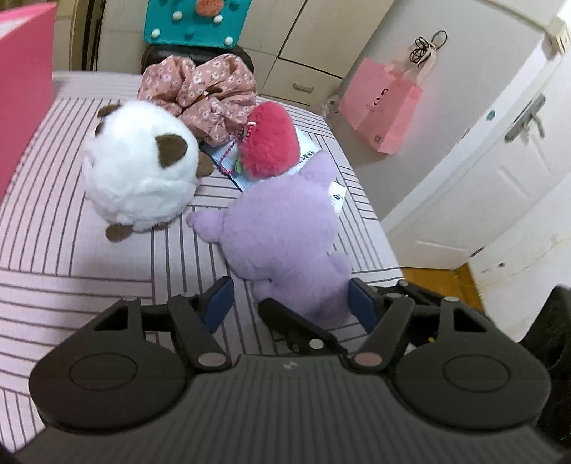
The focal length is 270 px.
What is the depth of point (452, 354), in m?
0.05
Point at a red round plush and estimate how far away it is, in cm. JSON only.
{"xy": [270, 150], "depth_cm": 19.1}
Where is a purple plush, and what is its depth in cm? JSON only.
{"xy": [276, 236], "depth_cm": 15.2}
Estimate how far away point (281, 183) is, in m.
0.16
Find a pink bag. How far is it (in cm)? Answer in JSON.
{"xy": [381, 97], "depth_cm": 79.2}
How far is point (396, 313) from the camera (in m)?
0.09
